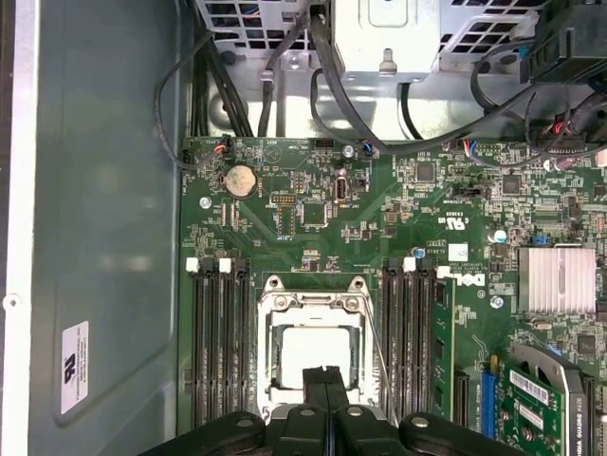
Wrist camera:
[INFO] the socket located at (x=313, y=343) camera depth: 24 centimeters
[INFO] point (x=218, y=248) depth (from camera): 25 centimeters
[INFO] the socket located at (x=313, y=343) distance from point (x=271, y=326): 3 centimeters
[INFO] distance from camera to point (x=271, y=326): 24 centimeters
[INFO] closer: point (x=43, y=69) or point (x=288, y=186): point (x=43, y=69)
